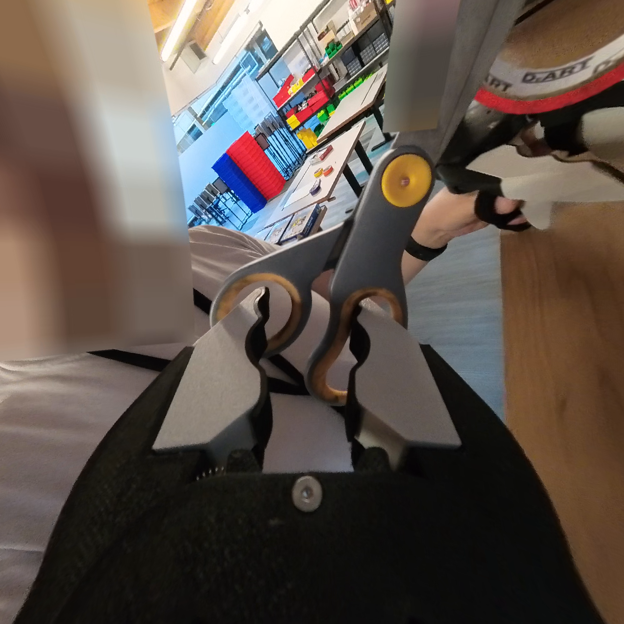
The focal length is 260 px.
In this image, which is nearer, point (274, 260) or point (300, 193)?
point (274, 260)

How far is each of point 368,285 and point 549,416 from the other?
6.80 inches

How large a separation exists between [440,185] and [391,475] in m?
2.891

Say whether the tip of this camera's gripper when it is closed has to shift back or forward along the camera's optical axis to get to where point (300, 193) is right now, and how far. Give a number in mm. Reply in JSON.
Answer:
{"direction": "forward", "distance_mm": 2206}

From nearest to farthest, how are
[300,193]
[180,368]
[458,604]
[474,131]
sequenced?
[458,604] → [180,368] → [474,131] → [300,193]

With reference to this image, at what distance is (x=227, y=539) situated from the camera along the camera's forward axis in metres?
0.044

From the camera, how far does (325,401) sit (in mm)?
131

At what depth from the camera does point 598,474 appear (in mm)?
151

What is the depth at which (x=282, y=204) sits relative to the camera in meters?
2.500

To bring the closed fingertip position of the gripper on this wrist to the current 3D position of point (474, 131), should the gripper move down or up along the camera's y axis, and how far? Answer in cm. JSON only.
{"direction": "up", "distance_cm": 13.7}

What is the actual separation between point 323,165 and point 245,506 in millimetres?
2784

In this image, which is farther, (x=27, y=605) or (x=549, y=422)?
(x=549, y=422)

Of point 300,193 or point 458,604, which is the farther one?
point 300,193

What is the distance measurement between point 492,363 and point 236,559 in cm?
157.1

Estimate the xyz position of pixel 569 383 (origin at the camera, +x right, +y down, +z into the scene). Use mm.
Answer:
(179, 49, 182)

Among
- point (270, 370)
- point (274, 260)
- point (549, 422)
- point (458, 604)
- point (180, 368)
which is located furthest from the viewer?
point (270, 370)

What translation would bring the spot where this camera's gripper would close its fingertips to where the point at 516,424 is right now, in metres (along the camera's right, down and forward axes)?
(0.147, 0.093, 0.032)

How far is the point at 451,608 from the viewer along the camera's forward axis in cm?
3.8

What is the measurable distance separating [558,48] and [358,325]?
67.7cm

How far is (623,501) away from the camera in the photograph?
141 mm

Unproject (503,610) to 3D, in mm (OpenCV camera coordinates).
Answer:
(28, 43, 38)

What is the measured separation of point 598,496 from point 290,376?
0.767 feet

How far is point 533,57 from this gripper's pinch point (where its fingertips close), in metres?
0.667

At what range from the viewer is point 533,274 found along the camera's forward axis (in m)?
0.241

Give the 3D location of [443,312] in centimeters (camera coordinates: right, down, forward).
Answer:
(82.4, 0.1, 163.7)

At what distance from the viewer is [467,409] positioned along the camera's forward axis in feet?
0.231

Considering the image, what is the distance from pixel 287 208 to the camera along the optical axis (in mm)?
2324
